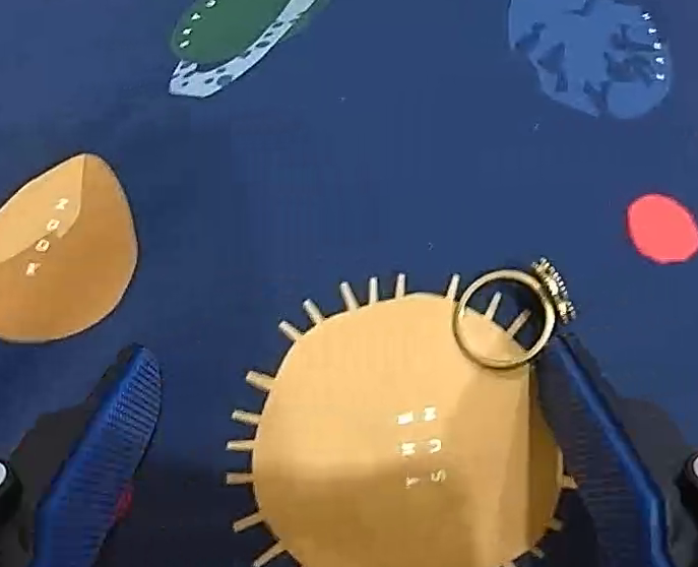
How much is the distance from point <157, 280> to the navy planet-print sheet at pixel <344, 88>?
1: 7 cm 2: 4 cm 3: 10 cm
1
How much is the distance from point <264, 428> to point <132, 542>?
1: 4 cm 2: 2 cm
1
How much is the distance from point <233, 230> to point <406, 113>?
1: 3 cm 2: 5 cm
2
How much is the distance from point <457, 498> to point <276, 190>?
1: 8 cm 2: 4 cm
1
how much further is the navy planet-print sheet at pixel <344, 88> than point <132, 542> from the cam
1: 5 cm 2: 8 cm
1
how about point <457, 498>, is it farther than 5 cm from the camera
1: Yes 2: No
1
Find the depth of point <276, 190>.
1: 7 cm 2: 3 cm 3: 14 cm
3
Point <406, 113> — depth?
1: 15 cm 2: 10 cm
1
